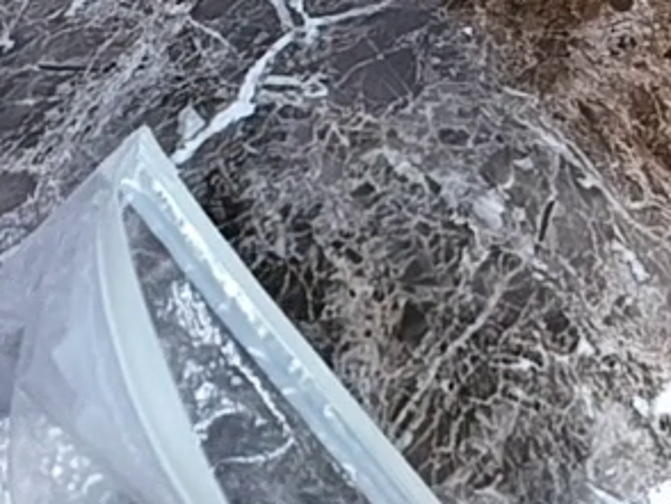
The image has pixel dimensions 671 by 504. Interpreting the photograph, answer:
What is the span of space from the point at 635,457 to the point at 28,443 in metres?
0.165

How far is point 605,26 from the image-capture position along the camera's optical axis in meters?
0.294

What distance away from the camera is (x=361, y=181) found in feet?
0.778

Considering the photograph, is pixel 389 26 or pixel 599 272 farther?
pixel 389 26

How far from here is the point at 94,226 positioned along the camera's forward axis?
214 millimetres

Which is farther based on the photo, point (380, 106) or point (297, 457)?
point (380, 106)

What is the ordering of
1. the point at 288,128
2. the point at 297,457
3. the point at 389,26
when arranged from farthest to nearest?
the point at 389,26
the point at 288,128
the point at 297,457

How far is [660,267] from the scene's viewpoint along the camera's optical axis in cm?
24.0

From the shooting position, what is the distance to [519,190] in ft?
0.804

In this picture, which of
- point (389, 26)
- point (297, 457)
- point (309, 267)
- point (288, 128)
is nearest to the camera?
point (297, 457)

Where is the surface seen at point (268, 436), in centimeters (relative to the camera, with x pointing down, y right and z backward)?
(4.7, -1.7, -19.5)

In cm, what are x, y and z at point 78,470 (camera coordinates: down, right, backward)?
(5.4, -6.4, -18.2)

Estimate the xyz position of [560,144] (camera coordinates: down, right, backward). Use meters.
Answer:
(-0.037, 0.076, -0.258)

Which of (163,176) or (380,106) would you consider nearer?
(163,176)

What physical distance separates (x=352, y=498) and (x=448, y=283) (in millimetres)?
69

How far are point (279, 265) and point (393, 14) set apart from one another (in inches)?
4.43

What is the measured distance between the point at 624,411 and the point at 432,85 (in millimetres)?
124

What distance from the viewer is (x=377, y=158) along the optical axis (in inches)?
9.53

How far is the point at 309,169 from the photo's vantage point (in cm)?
23.6

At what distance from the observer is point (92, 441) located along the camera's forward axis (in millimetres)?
186

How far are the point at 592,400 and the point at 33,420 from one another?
153 mm

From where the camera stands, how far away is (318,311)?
0.214 meters

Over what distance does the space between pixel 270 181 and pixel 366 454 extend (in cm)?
8.6
